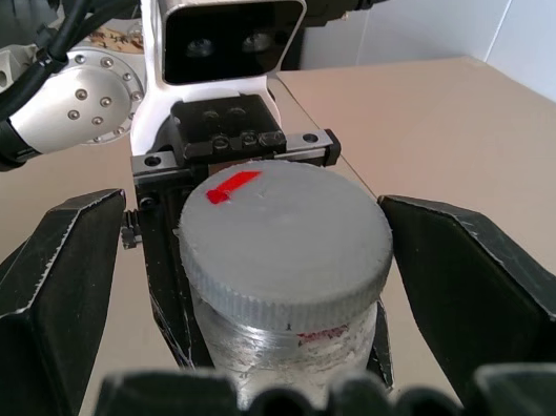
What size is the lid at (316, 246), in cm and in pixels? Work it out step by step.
Actual size ≈ 4.4 cm
Endpoints: (181, 246), (391, 246)
Size in pixels = 391 - 181 = 210 px
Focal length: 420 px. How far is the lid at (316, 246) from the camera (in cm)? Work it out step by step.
Distance = focal length * actual size / size in pixels = 420 * 4.4 / 210 = 8.8 cm
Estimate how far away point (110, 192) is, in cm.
9.3
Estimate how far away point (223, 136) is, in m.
0.137
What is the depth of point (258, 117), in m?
0.145
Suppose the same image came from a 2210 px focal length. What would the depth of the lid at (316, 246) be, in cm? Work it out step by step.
Distance = focal length * actual size / size in pixels = 2210 * 4.4 / 210 = 46.3 cm
